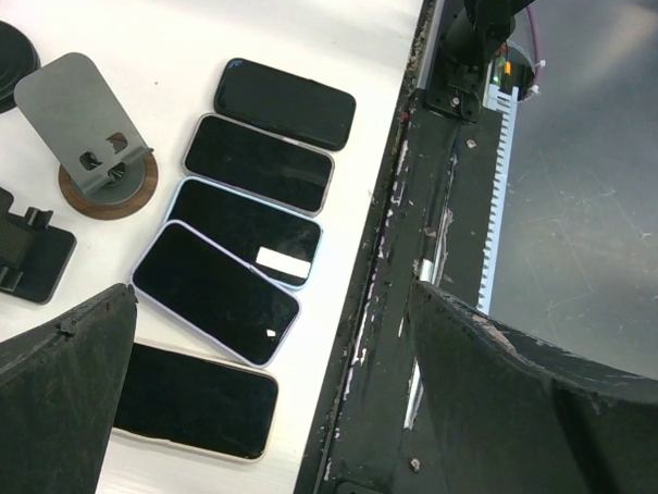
* **viewer distance to the dark phone at pixel x=197, y=404 (centimetres):** 39.8
* **the phone stand at pixel x=72, y=110 width (centimetres):** 6.7
* **the phone stand at pixel x=72, y=110 tip-to-tip length (centimetres):** 14.9
